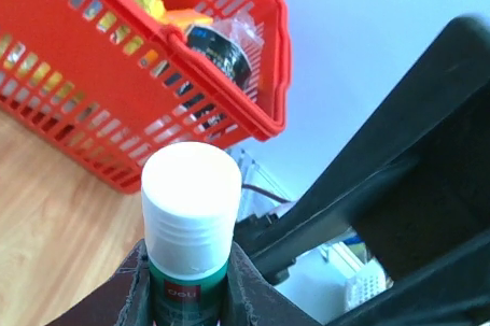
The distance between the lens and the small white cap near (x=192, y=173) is 3.5 in.
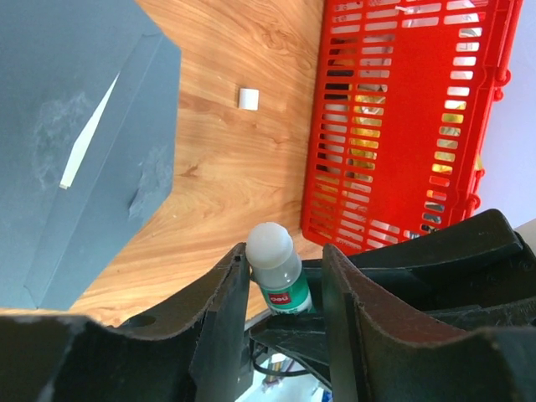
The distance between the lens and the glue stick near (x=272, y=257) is 5.0 in.
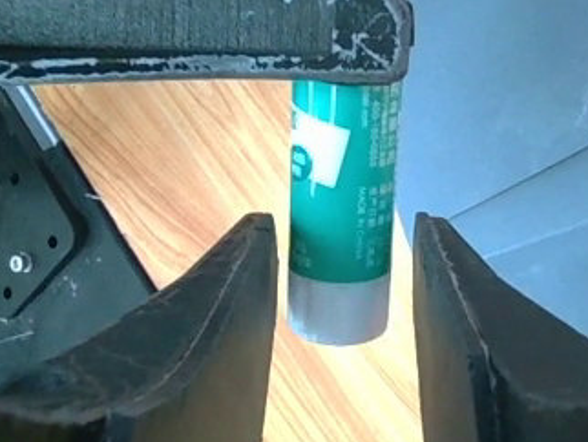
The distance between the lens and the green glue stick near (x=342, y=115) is 5.1 in.
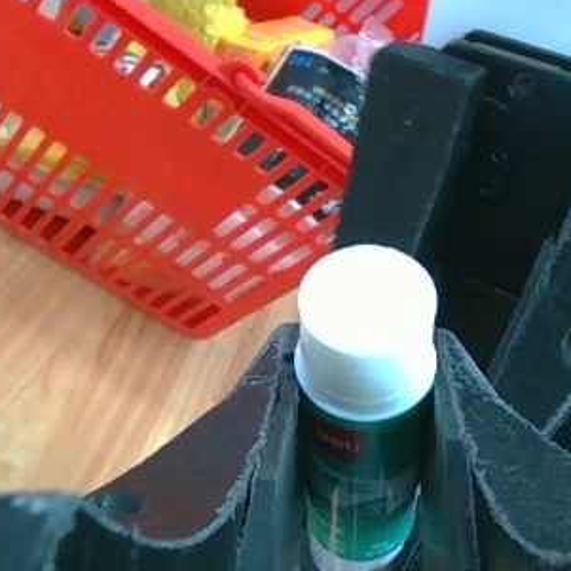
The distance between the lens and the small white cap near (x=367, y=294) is 4.0 in.
